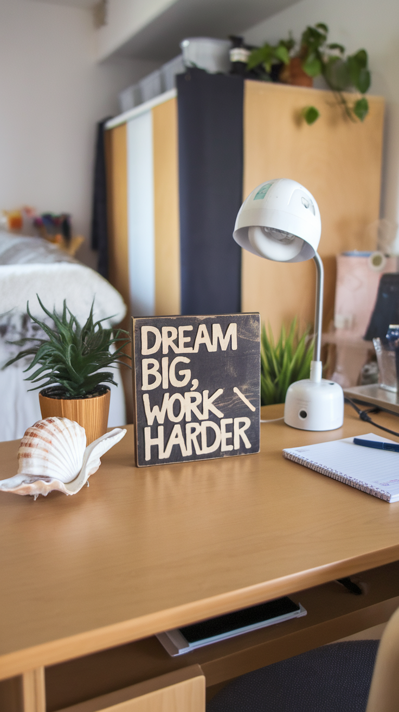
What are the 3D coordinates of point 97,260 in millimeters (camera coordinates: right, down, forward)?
(-642, -601, 3455)

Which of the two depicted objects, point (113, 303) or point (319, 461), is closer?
point (319, 461)

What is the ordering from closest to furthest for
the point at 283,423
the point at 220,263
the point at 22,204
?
the point at 283,423 < the point at 220,263 < the point at 22,204

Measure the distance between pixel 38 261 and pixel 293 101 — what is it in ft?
4.24

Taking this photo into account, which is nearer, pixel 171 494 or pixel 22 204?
pixel 171 494

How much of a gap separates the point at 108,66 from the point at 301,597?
11.6ft

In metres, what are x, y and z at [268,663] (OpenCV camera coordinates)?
(0.09, 0.39, 0.70)

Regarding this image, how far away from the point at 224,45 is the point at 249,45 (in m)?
0.13

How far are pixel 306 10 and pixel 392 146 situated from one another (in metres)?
0.82

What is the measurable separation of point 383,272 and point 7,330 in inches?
55.7

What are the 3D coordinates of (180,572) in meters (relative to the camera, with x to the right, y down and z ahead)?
(-0.02, 0.22, 0.55)

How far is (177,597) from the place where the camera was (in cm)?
50

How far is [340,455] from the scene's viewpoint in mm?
849

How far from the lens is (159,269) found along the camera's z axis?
267 centimetres

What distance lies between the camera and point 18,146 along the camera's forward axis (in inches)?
129

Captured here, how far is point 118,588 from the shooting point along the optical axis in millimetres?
518

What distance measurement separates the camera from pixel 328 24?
8.11 feet

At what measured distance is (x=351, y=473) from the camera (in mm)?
772

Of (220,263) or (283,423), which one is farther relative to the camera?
(220,263)

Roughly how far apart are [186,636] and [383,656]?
302 mm

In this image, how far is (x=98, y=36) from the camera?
3.37m

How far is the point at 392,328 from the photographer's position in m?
1.20

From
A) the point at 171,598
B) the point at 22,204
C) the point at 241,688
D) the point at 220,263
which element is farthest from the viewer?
the point at 22,204
